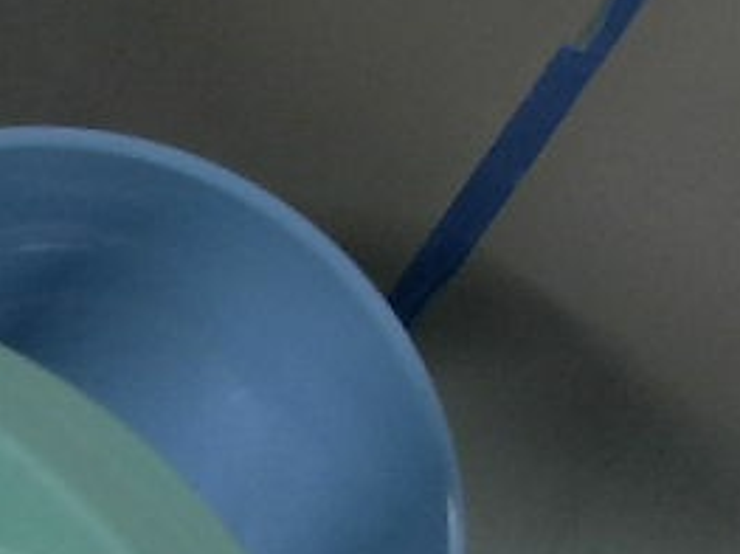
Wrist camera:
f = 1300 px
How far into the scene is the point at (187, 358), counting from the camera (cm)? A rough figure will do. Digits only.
28
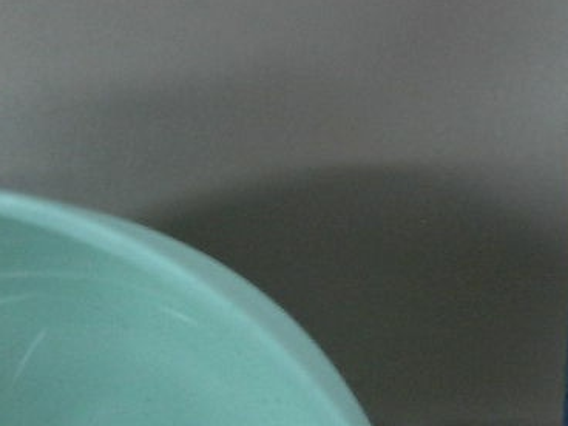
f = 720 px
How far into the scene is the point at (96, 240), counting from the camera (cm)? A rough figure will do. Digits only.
16
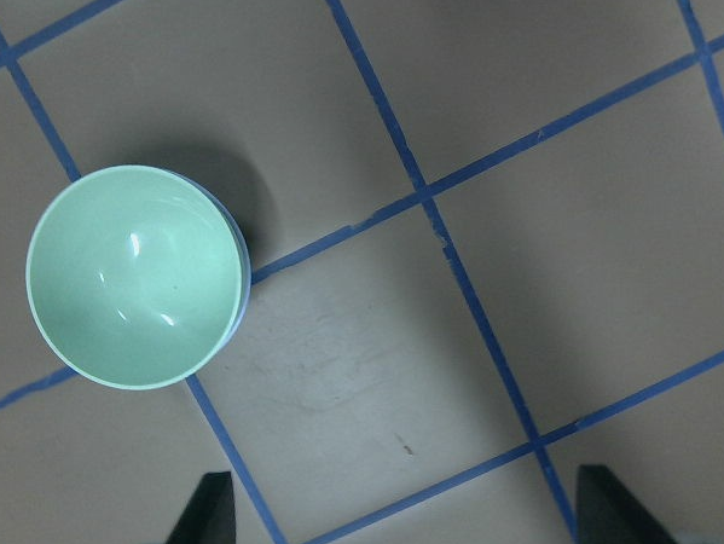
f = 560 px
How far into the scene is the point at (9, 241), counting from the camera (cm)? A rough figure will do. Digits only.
45
